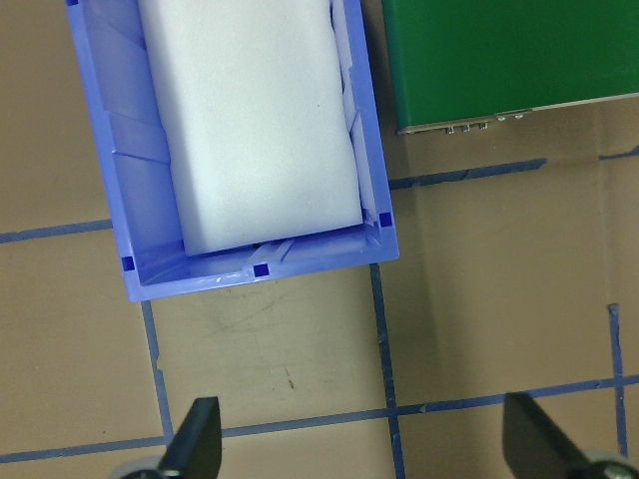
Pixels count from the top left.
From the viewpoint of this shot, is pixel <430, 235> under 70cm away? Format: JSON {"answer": true}
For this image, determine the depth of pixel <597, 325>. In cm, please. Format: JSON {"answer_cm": 48.0}
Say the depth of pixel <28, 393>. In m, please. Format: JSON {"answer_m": 0.503}
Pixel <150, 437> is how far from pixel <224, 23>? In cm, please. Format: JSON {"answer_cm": 43.4}
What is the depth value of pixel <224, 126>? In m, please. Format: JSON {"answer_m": 0.429}
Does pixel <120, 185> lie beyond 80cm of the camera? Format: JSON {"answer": false}
